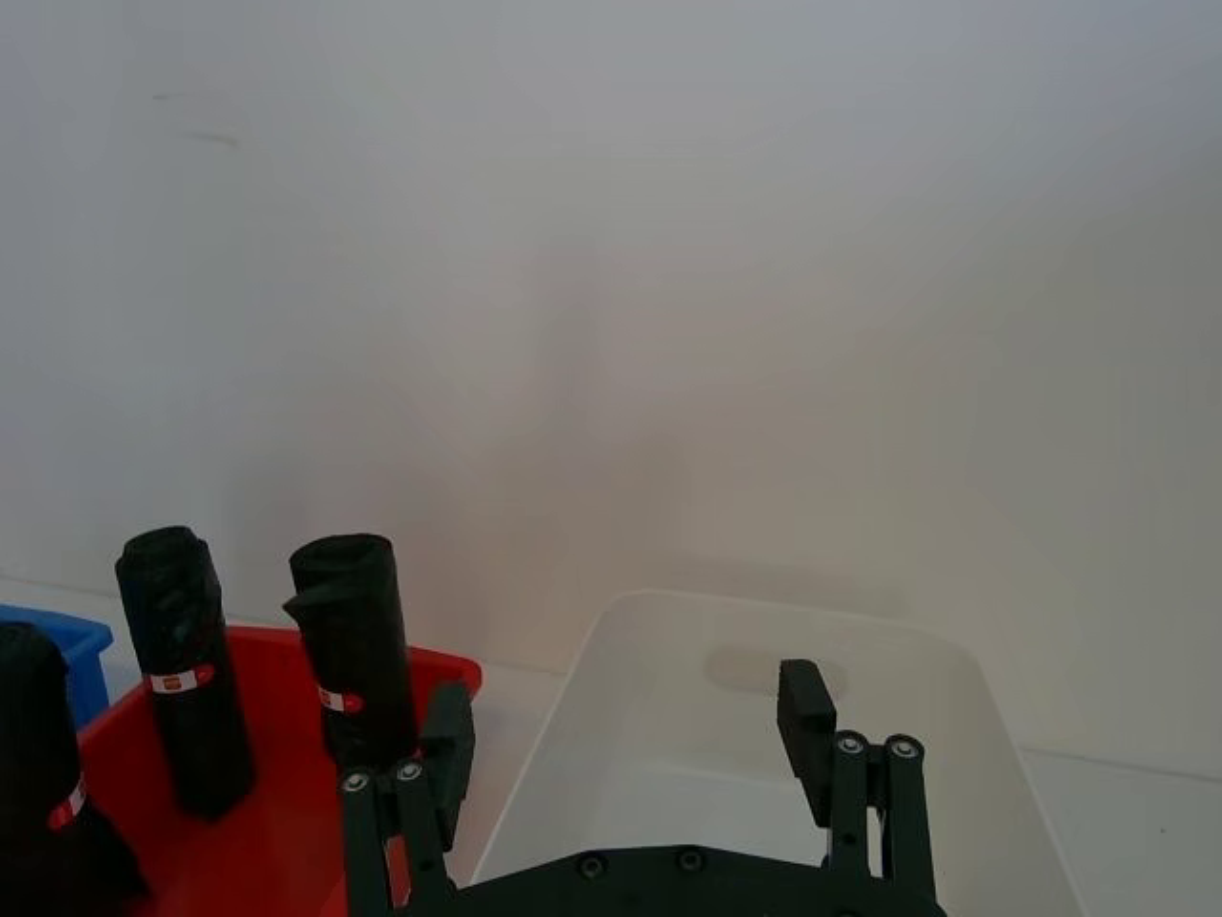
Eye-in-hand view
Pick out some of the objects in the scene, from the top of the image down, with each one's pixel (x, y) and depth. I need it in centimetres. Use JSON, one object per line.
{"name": "black plastic bag roll", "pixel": [170, 593], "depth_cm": 35.5}
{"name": "black plastic bag roll", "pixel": [346, 608], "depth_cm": 33.9}
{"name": "blue plastic bin", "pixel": [81, 642], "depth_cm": 43.9}
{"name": "white plastic bin", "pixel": [663, 730], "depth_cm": 43.3}
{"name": "red plastic bin", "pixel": [277, 853], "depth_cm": 38.5}

